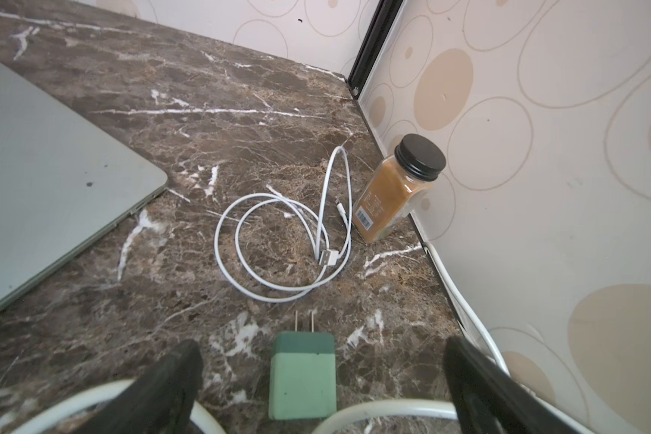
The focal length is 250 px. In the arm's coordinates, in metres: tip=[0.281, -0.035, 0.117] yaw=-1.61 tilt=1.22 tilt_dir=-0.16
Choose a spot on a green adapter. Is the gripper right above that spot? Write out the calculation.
Green adapter: pixel (302, 382)
Going straight down, the gripper lands at: (277, 389)
Gap right in the picture ≈ 0.015 m
Gap up in the picture ≈ 0.005 m
Picture right, in the arm's axes = (cos(yaw), sin(yaw)) = (cos(-1.61), sin(-1.61)) = (-0.039, -0.999)
Picture up, in the arm's axes = (-sin(yaw), cos(yaw)) = (0.999, -0.039)
Move = gap right × picture right + gap up × picture up = 0.015 × (-0.039, -0.999) + 0.005 × (0.999, -0.039) = (0.004, -0.015) m
Target = tip + move = (0.281, -0.035) + (0.004, -0.015) = (0.285, -0.050) m
Length of the move = √(0.004² + (-0.015)²) = 0.016 m
Lined up (within 0.02 m)? 0.016 < 0.02, so yes
